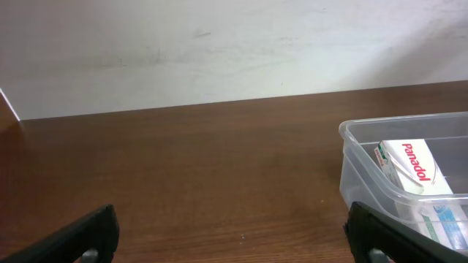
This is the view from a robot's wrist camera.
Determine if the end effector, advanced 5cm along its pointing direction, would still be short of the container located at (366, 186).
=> Yes
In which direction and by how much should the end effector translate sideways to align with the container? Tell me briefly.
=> About 13.1cm to the right, I think.
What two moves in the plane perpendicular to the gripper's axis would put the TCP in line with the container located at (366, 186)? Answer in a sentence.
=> Move 13.1cm to the right and 7.9cm down.
